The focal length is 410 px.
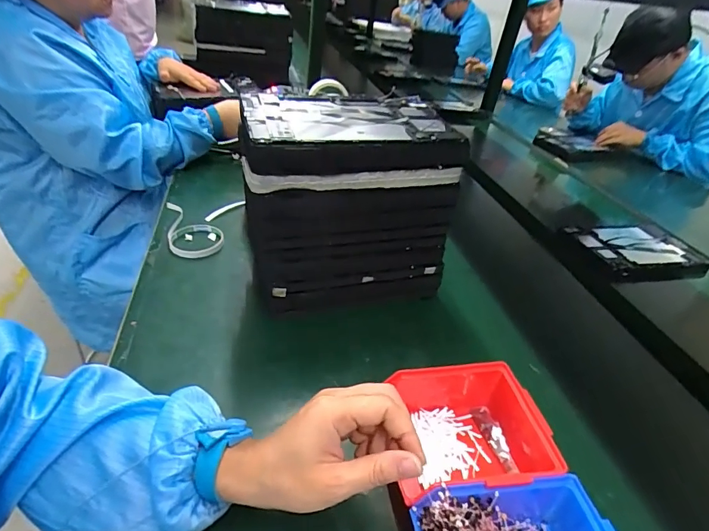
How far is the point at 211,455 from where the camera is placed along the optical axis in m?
0.312

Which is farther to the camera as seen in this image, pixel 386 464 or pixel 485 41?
pixel 485 41

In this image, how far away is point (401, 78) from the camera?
1.969m

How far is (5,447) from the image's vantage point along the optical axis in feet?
1.018

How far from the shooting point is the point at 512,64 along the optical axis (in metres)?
1.737

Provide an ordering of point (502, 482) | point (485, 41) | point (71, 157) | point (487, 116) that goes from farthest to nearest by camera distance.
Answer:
point (485, 41) → point (487, 116) → point (71, 157) → point (502, 482)

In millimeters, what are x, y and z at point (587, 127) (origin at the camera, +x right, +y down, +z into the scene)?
(776, -460, 1384)

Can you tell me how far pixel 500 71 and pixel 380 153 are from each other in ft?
3.504

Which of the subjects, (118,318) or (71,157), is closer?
(71,157)

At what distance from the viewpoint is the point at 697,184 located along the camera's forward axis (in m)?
1.183

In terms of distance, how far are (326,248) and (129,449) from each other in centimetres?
27.9

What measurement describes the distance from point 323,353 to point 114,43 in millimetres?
1125

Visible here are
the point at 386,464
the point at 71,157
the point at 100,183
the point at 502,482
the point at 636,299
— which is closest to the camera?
the point at 386,464

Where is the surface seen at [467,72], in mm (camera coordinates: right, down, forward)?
(514, -876, 1879)

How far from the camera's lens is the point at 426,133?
0.465 metres

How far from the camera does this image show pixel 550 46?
163.1 cm

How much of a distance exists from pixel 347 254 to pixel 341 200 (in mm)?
75

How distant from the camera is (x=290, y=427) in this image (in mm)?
306

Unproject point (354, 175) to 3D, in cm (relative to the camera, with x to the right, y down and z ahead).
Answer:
(0.0, -9.7, 45.0)

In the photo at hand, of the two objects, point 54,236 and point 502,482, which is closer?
point 502,482

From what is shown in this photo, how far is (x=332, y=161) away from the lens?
43.2 centimetres

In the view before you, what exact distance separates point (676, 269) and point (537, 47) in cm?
127.2

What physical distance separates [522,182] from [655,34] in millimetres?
670
